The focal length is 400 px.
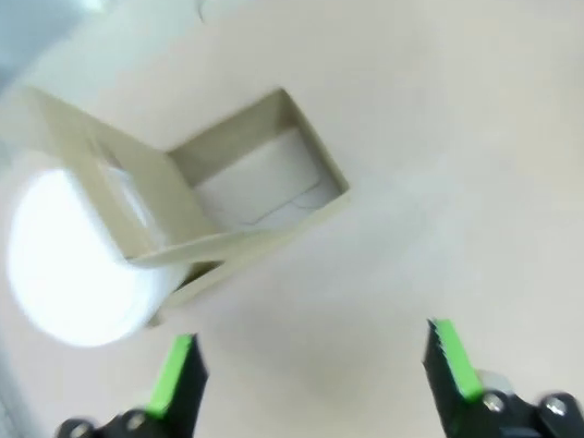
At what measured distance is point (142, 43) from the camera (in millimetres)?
1414

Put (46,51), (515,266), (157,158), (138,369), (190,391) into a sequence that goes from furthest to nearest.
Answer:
(46,51) > (138,369) > (515,266) > (157,158) > (190,391)

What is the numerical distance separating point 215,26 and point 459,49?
24.1cm

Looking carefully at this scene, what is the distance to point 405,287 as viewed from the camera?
32.2 centimetres

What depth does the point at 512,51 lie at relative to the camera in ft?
1.07

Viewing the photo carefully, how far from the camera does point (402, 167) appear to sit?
330 millimetres

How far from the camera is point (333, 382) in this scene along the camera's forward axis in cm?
32.3

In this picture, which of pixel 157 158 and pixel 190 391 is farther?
pixel 157 158

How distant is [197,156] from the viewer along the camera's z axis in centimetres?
29.2

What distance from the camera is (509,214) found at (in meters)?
0.32

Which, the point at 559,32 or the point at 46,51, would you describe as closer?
the point at 559,32

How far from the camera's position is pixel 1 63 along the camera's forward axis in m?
1.50

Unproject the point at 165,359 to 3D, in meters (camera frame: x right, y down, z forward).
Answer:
(-0.120, 0.130, 0.342)

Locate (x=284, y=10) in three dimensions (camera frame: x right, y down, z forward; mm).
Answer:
(-8, -207, 356)

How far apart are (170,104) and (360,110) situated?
0.18 meters

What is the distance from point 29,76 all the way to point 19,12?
0.47 metres

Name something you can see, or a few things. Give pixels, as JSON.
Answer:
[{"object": "white lid", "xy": [69, 254]}]

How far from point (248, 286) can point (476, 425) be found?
0.887 feet
